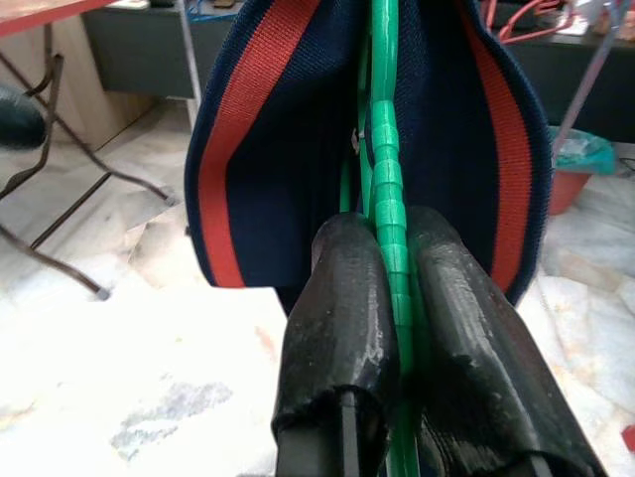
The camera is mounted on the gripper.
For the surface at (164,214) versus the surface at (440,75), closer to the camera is the surface at (440,75).
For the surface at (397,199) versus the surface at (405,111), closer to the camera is the surface at (397,199).
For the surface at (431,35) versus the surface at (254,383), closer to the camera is the surface at (431,35).
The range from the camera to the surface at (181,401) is 0.880 m.
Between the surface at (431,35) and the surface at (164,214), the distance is 1.465 m.
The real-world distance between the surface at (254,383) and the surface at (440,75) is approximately 0.922 m.
